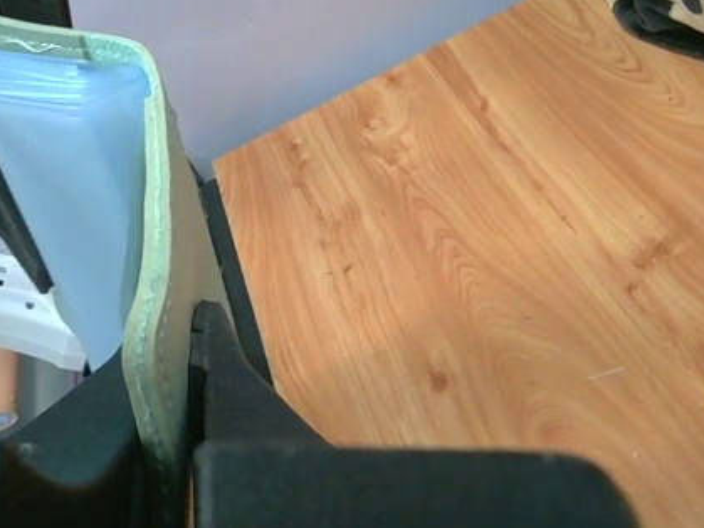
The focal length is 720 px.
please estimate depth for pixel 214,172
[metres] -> 0.772 meters.
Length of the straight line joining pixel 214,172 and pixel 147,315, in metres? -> 0.698 meters.
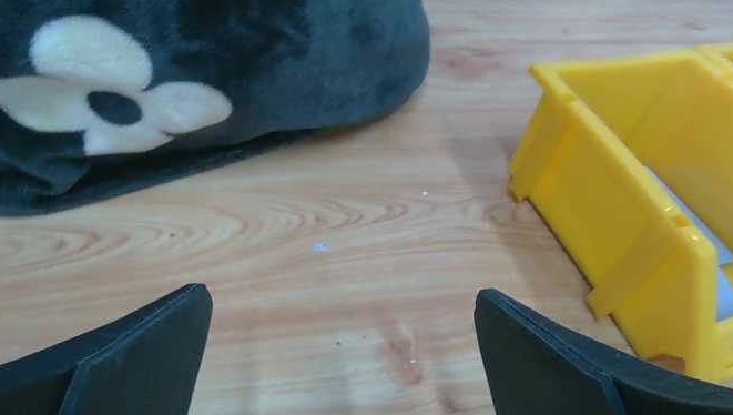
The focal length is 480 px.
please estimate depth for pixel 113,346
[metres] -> 0.091 meters.
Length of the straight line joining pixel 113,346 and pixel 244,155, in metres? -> 0.239 meters.
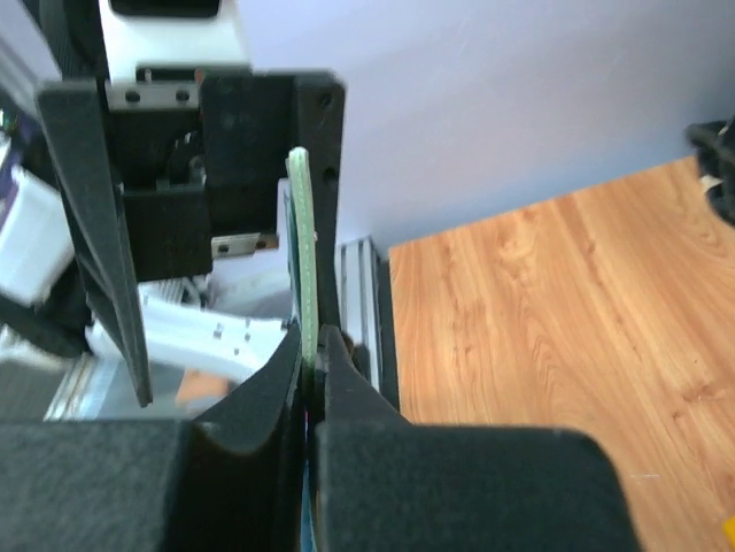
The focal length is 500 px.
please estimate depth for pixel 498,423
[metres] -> 0.510 meters.
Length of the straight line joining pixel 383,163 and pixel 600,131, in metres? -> 0.290 meters.
